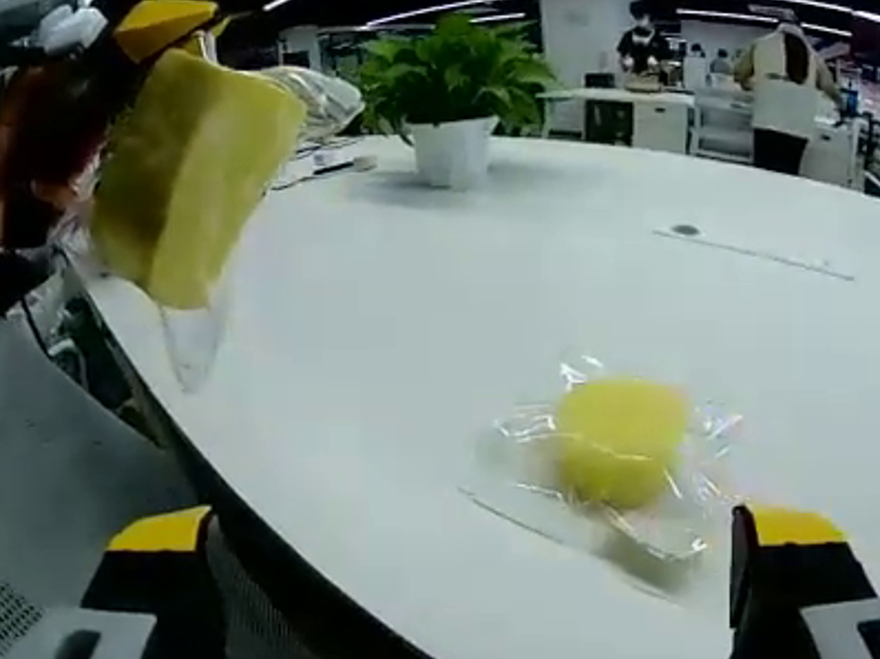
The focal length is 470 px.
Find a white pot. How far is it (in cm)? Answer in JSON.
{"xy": [452, 151], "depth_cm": 79.8}
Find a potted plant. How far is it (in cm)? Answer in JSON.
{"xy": [445, 85], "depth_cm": 72.9}
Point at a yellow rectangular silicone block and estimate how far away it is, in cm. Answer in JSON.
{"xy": [204, 136], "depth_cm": 12.2}
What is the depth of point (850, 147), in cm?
209.4
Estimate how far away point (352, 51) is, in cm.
503.9
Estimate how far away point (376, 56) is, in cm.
72.9
